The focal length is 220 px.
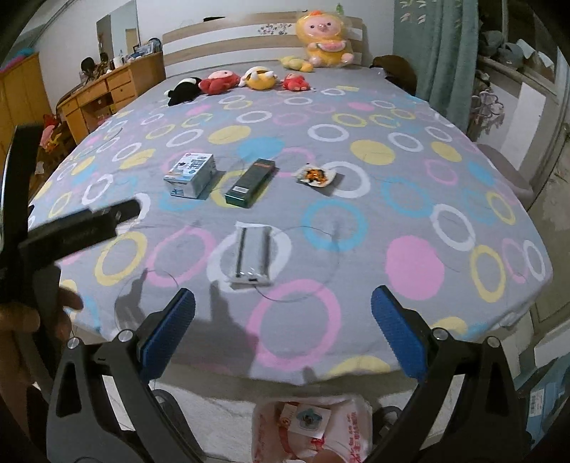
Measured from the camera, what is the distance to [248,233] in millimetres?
290

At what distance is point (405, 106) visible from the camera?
0.720 m

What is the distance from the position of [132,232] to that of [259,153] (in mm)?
301

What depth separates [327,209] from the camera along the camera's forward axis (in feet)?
1.110

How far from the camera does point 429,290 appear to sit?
9.31 inches

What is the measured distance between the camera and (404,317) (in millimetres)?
76

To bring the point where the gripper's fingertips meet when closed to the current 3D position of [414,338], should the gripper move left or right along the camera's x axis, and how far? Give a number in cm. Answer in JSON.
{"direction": "right", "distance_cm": 4.7}

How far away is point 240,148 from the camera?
46.8cm

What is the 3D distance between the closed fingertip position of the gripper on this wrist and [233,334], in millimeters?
131

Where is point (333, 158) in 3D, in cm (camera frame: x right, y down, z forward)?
(10.2, -14.7, 43.5)

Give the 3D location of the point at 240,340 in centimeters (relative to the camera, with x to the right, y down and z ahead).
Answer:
(-4.9, 12.1, 21.3)

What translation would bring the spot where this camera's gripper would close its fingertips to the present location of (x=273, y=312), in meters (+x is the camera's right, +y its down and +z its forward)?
(-0.014, 0.056, 0.103)

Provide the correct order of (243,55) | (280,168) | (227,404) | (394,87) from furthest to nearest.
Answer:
(243,55) → (394,87) → (227,404) → (280,168)

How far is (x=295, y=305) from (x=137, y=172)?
1.567 feet

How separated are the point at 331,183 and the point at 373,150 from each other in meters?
0.180

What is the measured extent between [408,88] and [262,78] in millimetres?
1170

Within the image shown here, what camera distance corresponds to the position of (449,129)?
59.0cm

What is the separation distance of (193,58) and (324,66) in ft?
3.860

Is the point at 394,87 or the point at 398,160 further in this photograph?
the point at 394,87

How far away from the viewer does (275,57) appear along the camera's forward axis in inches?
57.12

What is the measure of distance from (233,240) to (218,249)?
25mm

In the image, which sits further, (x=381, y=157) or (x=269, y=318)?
(x=381, y=157)

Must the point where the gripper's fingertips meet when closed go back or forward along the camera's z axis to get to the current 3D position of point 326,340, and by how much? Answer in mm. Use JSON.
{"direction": "forward", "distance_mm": 84}

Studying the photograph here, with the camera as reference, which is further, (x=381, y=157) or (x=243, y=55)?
(x=243, y=55)

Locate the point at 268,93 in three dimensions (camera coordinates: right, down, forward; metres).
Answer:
(-0.069, -0.560, 0.783)

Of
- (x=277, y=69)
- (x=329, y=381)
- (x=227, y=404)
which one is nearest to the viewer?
(x=329, y=381)

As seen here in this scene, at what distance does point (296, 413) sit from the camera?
1.414ft
